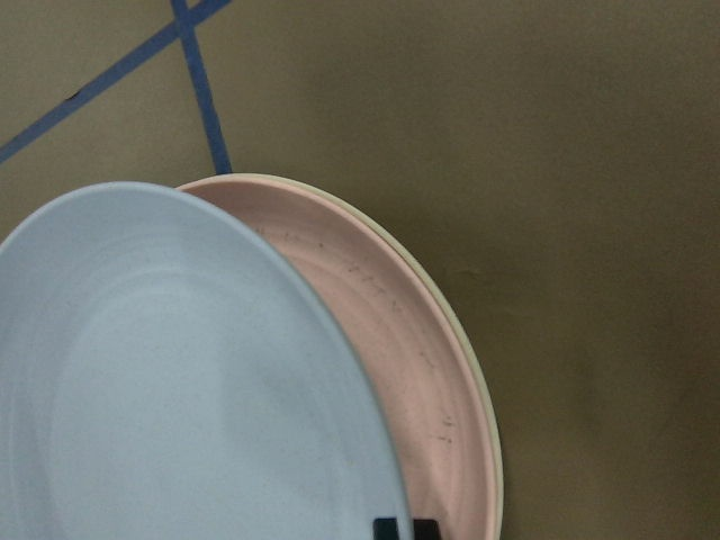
Q: Find the depth of the point at (x=465, y=72). I need it in millimetres. No need to be exact. Return JSON.
A: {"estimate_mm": 201}
Q: Distance of the point at (x=197, y=467) from the lens (millimetres)? No need to be exact. Return JSON.
A: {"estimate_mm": 196}
Q: Depth ordering question: the point at (x=113, y=367) in front of the point at (x=34, y=143) relative to the camera? Return JSON.
A: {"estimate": true}
